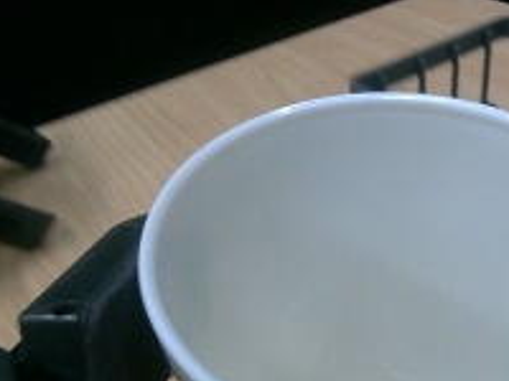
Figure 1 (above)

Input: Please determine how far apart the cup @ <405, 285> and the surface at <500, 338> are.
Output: 2.2 cm
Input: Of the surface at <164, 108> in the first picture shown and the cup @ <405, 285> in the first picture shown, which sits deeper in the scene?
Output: The surface at <164, 108> in the first picture shown
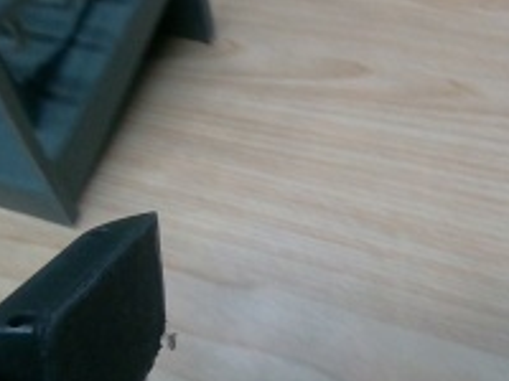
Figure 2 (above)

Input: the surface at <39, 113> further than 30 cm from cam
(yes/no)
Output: No
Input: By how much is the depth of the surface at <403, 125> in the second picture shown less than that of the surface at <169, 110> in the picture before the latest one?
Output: 26.9 cm
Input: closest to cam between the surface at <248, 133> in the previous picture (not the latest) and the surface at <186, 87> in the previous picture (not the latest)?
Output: The surface at <248, 133> in the previous picture (not the latest)
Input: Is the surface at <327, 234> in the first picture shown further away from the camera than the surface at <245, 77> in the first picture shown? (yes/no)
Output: No
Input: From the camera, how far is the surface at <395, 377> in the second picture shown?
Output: 12.0 cm
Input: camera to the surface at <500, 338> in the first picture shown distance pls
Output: 10.1 cm
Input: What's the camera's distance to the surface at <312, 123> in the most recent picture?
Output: 18.0 cm
